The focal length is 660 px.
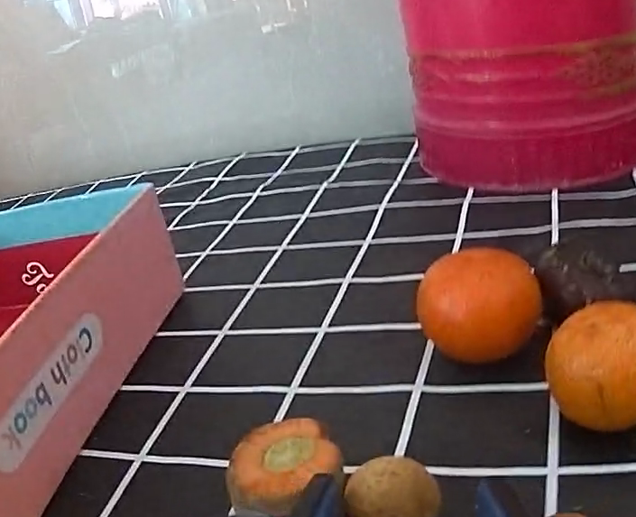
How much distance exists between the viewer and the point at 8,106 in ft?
2.02

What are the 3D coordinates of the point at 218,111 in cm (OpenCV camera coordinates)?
(-8.5, -12.5, 55.7)

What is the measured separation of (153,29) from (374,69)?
7.66 inches

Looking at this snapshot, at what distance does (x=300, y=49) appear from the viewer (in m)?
0.51

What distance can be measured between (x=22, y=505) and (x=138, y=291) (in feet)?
0.38

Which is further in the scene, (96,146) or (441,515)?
(96,146)

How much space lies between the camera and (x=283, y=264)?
33.9 cm

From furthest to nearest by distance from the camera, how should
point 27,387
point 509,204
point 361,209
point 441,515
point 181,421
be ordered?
point 361,209 → point 509,204 → point 181,421 → point 27,387 → point 441,515

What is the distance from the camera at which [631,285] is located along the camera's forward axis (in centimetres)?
22.9

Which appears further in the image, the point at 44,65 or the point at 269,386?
the point at 44,65

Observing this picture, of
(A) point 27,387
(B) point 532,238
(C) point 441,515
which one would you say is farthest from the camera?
(B) point 532,238

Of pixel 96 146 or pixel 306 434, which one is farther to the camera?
pixel 96 146

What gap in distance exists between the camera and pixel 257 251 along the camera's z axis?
36.1cm

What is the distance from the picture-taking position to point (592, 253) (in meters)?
0.23

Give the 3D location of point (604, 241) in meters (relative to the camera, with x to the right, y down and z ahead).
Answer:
(0.129, -0.010, 0.285)

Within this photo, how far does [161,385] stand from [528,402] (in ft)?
0.48

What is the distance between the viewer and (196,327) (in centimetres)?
30.3

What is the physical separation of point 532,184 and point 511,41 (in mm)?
79

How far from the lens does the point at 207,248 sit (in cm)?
38.0

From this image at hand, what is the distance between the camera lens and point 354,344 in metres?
0.26

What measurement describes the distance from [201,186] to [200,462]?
0.29m

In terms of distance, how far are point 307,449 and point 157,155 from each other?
46.3 cm

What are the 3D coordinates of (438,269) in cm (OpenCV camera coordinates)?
(4.1, 0.4, 22.8)
